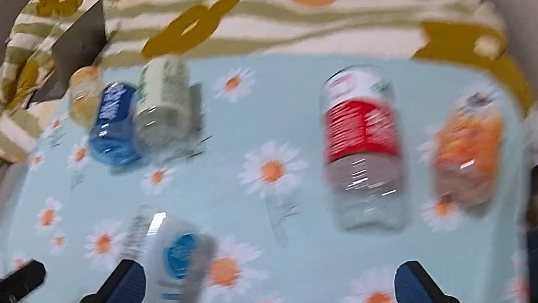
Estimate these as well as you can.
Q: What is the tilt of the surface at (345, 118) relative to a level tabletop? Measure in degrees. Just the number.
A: 27
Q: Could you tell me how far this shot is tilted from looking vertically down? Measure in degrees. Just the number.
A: 33
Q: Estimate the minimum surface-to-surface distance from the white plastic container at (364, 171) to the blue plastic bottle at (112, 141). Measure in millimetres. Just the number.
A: 198
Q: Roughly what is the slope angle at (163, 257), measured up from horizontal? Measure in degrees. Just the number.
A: 59
